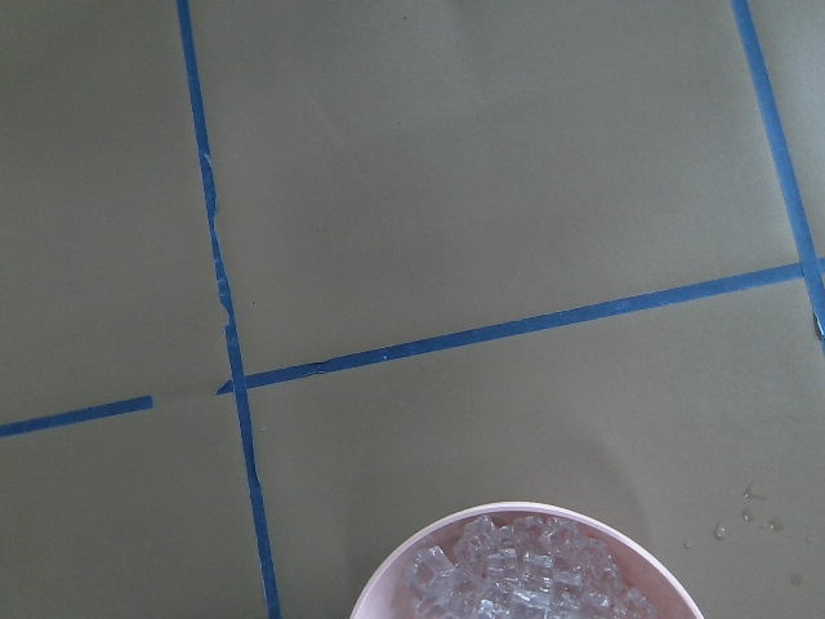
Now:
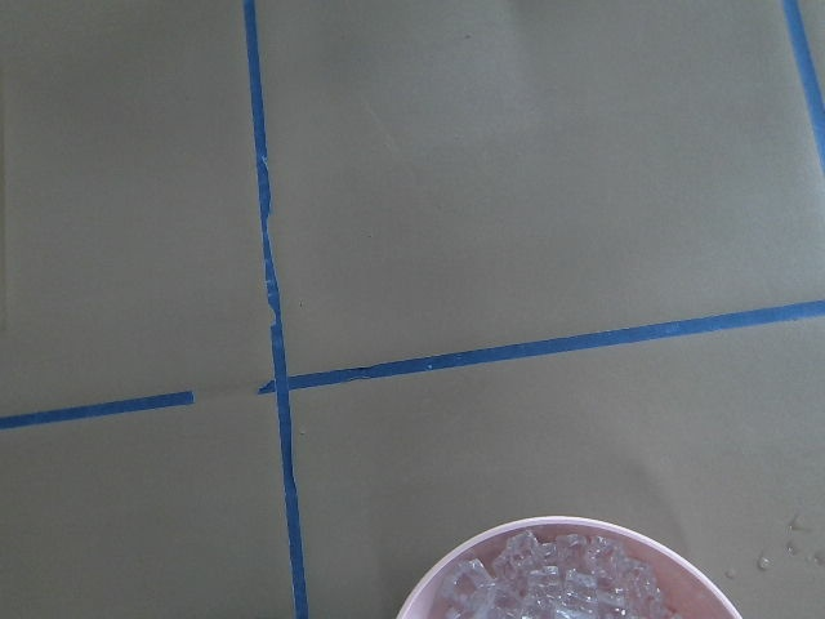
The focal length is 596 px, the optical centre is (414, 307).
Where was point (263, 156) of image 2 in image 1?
[206, 153]
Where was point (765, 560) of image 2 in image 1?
[721, 529]
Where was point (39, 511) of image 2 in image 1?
[9, 522]
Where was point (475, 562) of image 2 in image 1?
[435, 549]
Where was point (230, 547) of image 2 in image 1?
[199, 547]
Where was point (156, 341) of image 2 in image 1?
[112, 347]
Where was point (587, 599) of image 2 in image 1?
[544, 579]
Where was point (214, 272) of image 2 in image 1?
[165, 275]
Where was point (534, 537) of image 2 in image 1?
[490, 521]
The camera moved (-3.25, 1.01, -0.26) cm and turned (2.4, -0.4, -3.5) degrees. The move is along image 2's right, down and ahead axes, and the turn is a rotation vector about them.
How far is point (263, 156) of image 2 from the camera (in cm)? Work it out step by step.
In image 1: (206, 153)
Lens distortion: small
Without the rotation = (206, 153) rotated by (-2.4, 0.4, 3.5) degrees = (222, 168)
Shift in x = 222 - 263 = -41 px
Pixels from centre = 222 - 414 = -192 px
Depth = (focal length * move right - pixels from centre * move ahead) / shift = (596 * (-3.25) - (-192) * (-0.26)) / (-41) = (-1937 - 49.92) / (-41) = -1986.92 / (-41) = 48.5 cm
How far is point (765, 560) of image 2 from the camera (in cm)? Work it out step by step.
In image 1: (721, 529)
Lens distortion: small
Without the rotation = (721, 529) rotated by (-2.4, 0.4, 3.5) degrees = (716, 578)
Shift in x = 716 - 765 = -49 px
Pixels from centre = 716 - 414 = 302 px
Depth = (focal length * move right - pixels from centre * move ahead) / shift = (596 * (-3.25) - 302 * (-0.26)) / (-49) = (-1937 - (-78.52)) / (-49) = -1858.48 / (-49) = 37.9 cm
